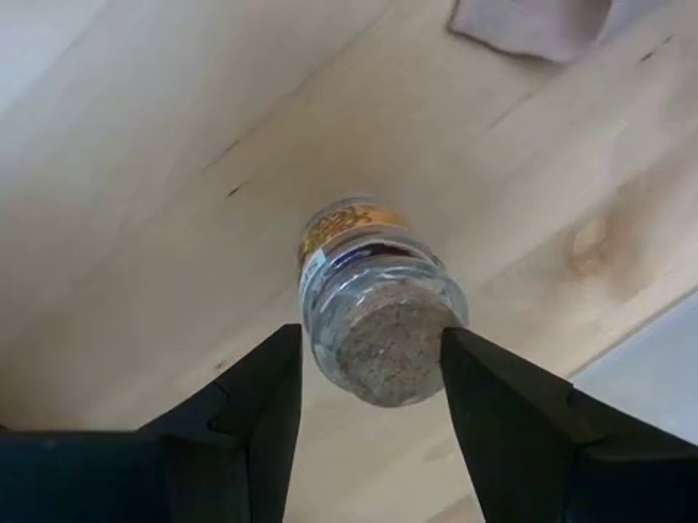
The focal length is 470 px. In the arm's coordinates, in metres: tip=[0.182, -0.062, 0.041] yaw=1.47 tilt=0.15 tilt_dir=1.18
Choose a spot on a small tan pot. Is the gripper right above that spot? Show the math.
Small tan pot: at (375, 295)
Going straight down, the gripper lands at: (361, 347)
Offset right in the image ≈ 0.003 m
Offset up in the image ≈ 0.013 m
Image right, in the arm's axes = (cos(yaw), sin(yaw)) = (cos(1.47), sin(1.47)) = (0.101, 0.995)
Image up, in the arm's axes = (-sin(yaw), cos(yaw)) = (-0.995, 0.101)
Move = offset right · image right + offset up · image up = 0.003 · (0.101, 0.995) + 0.013 · (-0.995, 0.101) = (-0.013, 0.004) m
New position = tip + move = (0.182, -0.062) + (-0.013, 0.004) = (0.169, -0.058) m
Length of the move = √((-0.013)² + 0.004²) = 0.014 m
Lined up (within 0.02 m)? 0.014 < 0.02, so yes
